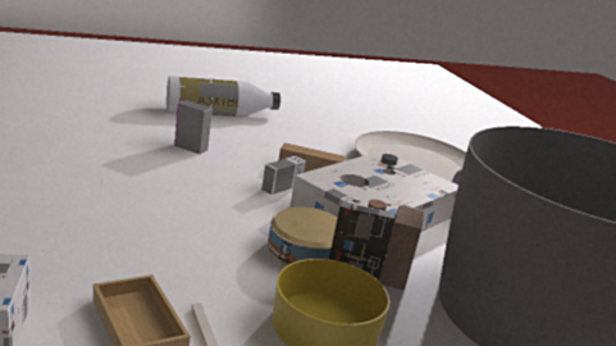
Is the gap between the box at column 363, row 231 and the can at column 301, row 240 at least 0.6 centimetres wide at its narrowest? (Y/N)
Y
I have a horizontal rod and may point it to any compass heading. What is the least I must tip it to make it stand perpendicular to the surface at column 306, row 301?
90°
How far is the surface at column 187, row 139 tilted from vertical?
0°
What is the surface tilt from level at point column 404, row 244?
90°
